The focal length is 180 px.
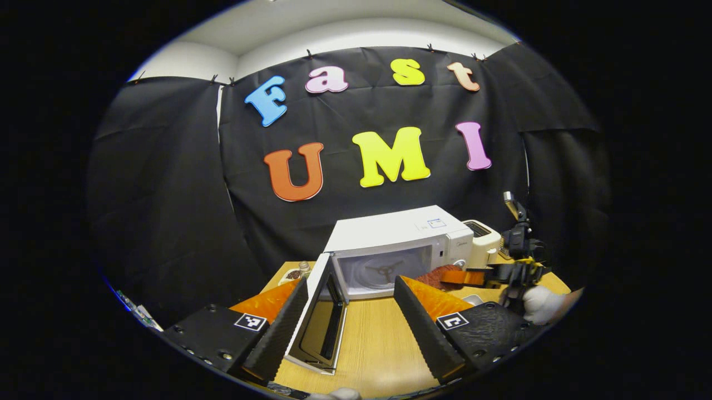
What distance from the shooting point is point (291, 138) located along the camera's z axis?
0.773 metres

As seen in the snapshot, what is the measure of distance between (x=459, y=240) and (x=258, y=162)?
35.52 inches

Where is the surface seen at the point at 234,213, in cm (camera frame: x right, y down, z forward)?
(-62.7, 5.9, 77.9)

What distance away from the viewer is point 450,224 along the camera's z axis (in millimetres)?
442

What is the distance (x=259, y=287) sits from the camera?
818 mm

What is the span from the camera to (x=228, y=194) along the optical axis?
30.62 inches

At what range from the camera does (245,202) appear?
0.786 meters

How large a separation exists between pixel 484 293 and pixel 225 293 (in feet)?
3.693

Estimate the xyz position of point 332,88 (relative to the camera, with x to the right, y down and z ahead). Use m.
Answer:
(-0.111, -0.658, 0.720)

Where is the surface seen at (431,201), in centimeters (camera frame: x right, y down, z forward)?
(37.4, -0.6, 80.6)

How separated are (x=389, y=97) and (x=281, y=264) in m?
1.160

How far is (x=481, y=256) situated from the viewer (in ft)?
1.439

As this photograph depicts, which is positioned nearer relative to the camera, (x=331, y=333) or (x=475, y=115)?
(x=331, y=333)

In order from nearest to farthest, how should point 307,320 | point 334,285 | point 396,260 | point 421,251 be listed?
point 307,320 → point 334,285 → point 421,251 → point 396,260

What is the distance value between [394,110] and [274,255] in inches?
41.73

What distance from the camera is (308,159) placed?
0.789 m

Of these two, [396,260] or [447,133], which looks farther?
[447,133]

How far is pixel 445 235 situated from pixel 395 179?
18.31 inches

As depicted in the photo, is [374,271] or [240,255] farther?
[240,255]

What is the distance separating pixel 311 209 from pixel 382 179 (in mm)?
372

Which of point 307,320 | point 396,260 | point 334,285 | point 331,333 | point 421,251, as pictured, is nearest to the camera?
point 307,320

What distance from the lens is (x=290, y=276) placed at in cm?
64.8

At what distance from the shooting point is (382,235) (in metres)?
0.469
